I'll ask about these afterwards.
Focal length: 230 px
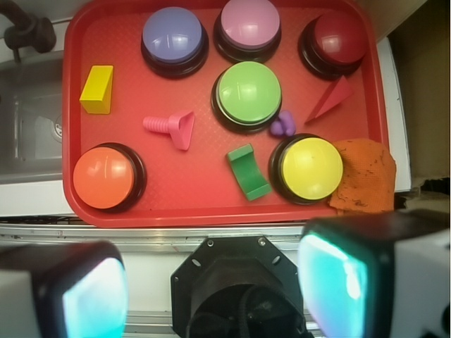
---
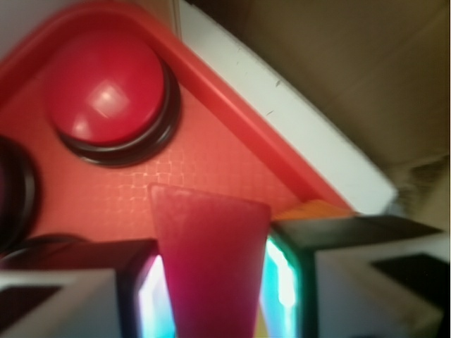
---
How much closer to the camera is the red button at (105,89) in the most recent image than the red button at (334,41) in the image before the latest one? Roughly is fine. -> 14 cm
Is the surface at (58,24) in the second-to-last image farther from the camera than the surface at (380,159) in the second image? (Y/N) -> Y
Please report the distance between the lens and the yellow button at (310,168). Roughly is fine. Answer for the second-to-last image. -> 26 cm
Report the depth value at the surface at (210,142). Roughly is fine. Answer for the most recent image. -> 16 cm
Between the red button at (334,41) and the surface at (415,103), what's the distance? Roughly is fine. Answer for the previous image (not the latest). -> 15 cm
